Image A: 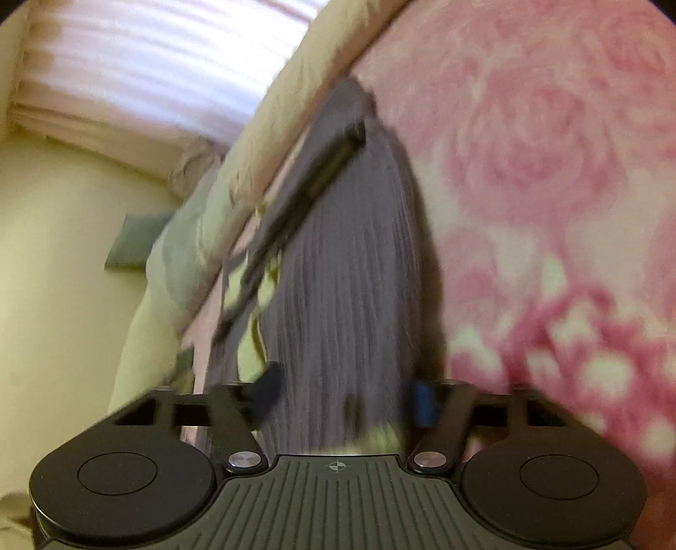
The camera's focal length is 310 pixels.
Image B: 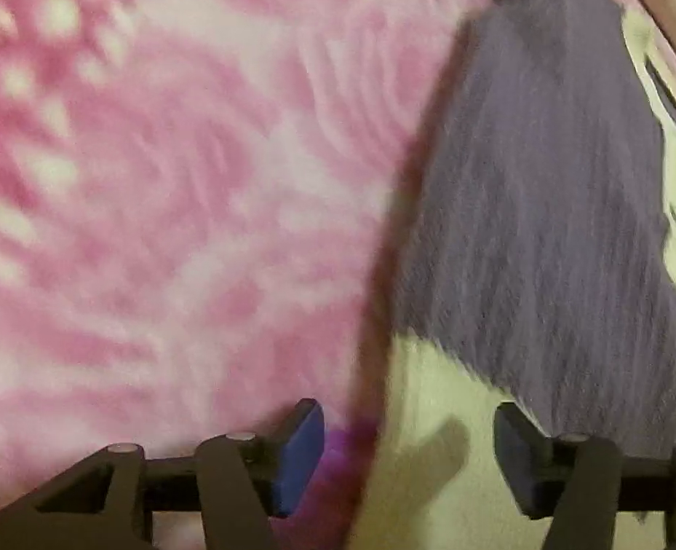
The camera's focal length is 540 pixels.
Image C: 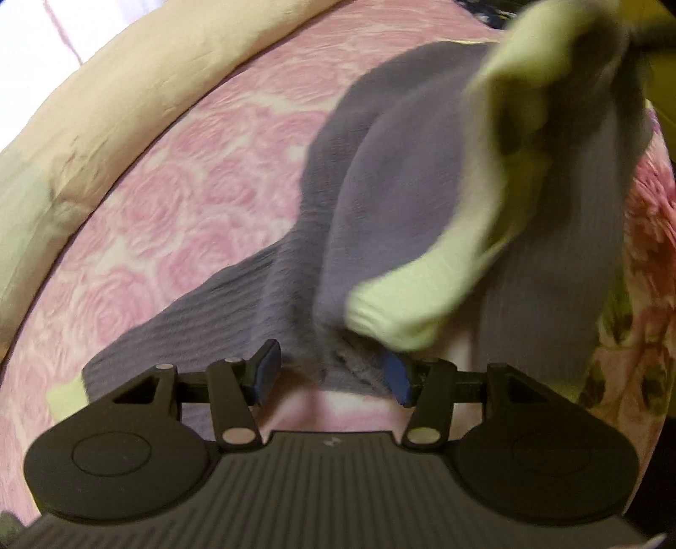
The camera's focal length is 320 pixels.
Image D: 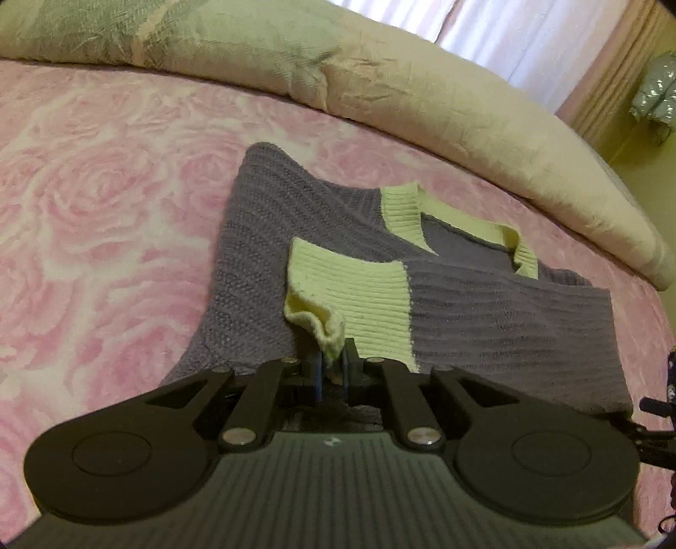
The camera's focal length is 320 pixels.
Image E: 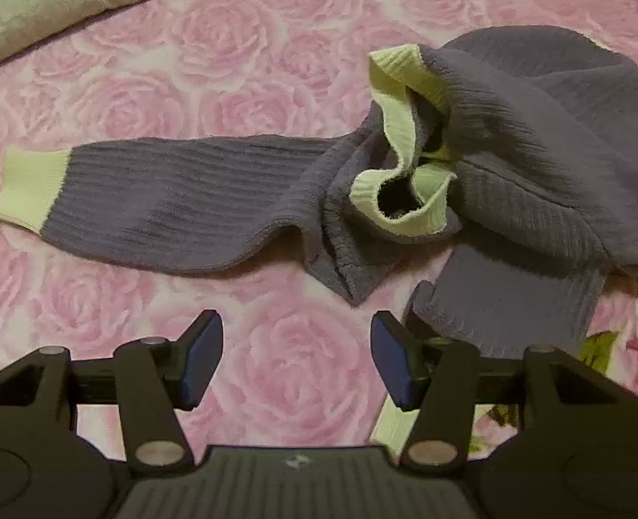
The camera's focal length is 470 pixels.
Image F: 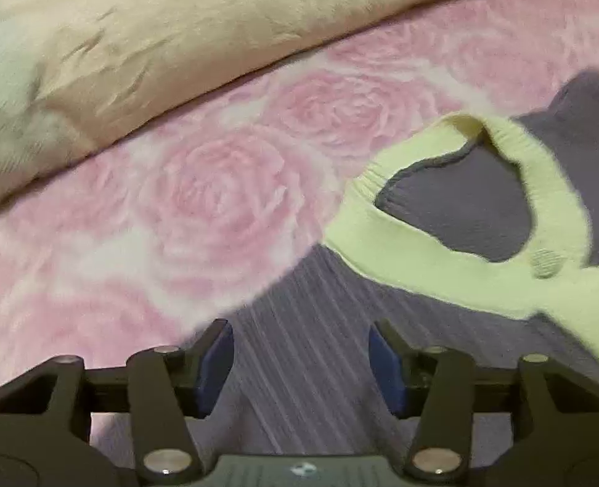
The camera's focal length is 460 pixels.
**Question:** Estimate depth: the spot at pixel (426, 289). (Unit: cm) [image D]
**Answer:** 18.8 cm

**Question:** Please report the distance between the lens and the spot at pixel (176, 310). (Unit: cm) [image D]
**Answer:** 15.8 cm

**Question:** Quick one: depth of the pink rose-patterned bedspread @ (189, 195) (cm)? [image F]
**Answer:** 29.8 cm

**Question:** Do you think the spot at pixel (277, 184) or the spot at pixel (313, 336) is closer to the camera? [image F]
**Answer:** the spot at pixel (313, 336)

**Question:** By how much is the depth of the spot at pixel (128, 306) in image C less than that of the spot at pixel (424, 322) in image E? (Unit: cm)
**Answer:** 7.4 cm

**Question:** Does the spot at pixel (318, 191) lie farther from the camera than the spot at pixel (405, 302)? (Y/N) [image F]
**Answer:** Y

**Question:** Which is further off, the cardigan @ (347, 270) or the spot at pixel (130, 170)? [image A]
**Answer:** the spot at pixel (130, 170)

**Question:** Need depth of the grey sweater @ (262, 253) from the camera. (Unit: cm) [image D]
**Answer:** 16.8 cm

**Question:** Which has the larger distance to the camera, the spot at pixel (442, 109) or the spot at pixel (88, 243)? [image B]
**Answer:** the spot at pixel (442, 109)

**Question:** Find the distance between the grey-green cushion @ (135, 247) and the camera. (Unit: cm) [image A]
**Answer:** 131.6 cm

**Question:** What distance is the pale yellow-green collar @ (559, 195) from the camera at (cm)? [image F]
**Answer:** 25.4 cm

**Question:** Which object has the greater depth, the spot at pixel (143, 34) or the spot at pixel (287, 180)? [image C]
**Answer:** the spot at pixel (143, 34)

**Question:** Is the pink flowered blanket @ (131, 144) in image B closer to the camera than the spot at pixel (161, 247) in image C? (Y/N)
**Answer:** Y

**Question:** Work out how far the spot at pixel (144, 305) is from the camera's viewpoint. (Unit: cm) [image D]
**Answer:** 15.1 cm

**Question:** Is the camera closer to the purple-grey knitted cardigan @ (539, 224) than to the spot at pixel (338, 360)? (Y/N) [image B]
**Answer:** N

